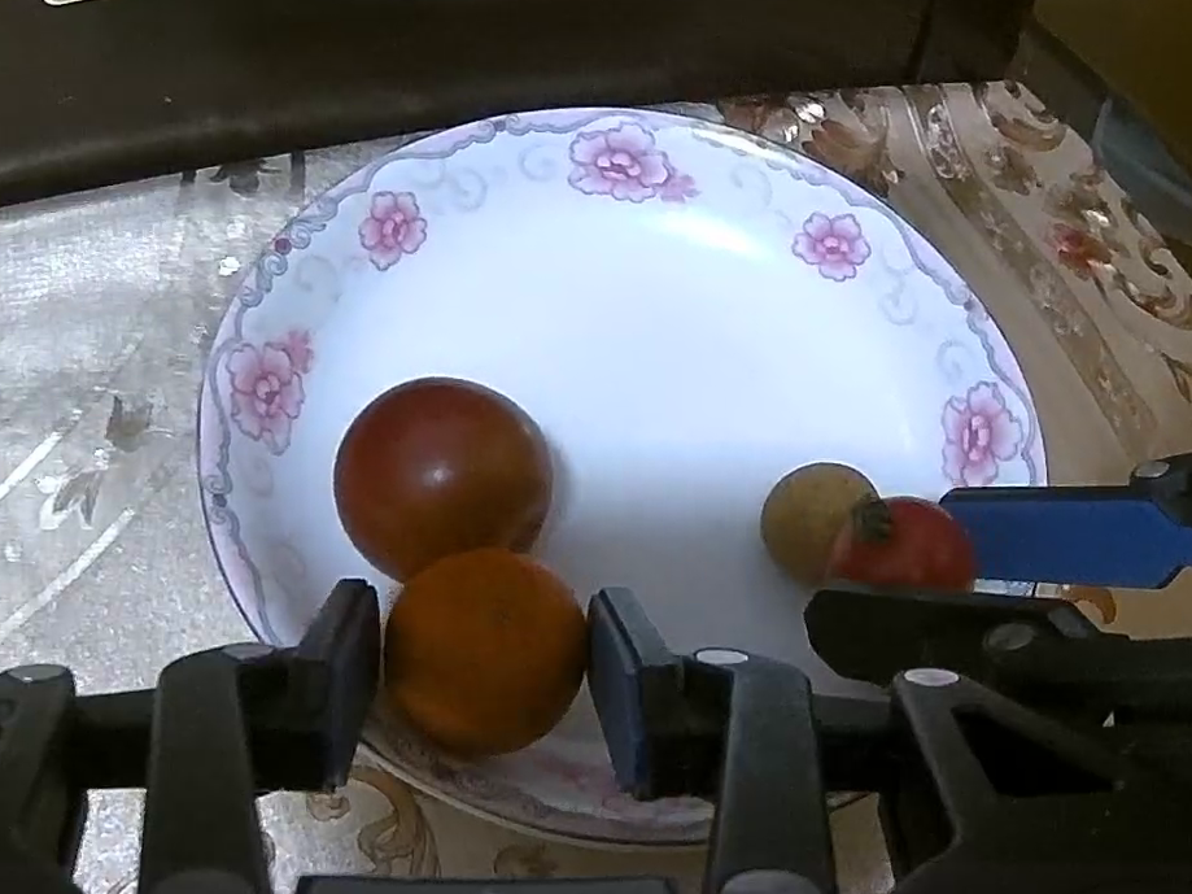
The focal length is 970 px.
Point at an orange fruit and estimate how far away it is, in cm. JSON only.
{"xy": [487, 648], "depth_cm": 13.3}
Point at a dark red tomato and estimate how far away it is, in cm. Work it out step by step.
Pixel: (445, 476)
Edges: (335, 501), (546, 444)
Size in the image = √((546 − 335)² + (501 − 444)²) = 219 px
Real size ≈ 4.0 cm
Depth = focal length × real size / size in the image = 970 × 4.0 / 219 = 17.7 cm
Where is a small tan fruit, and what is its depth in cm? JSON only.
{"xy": [817, 515], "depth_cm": 18.5}
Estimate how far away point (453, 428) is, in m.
0.173
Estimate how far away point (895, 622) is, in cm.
14.1
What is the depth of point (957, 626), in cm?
13.0
